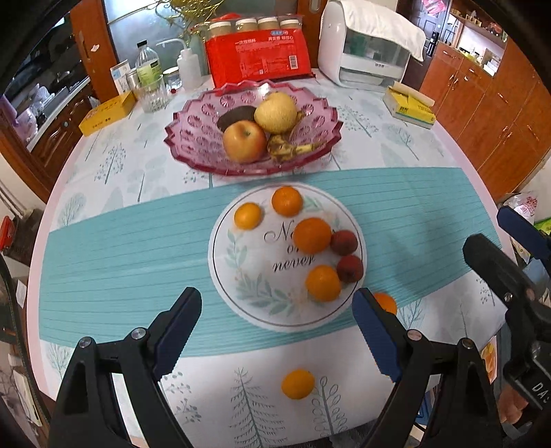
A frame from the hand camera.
Distance of the loose mandarin at (298, 384) from camera < 40 cm?
A: No B: Yes
Answer: B
The apple at (244, 141) is less than 36 cm from camera, true?
A: No B: Yes
Answer: B
Which of the pear at (275, 112) or the point at (333, 304) is the shorter distance from the camera?
A: the point at (333, 304) B: the pear at (275, 112)
Answer: A
Camera distance of the point at (159, 268)?
A: 25 cm B: 12 cm
Answer: A
The counter at (120, 241) vs the point at (154, 309): how much deeper into the scene is the first?
Answer: 4 cm
Where along the depth axis is the white plate at (255, 310), counting from the camera?
A: 23 cm B: 40 cm
Answer: A
I need to know: is the point at (349, 266) nearer the camera than the point at (184, 241) is?
A: Yes B: No
Answer: A
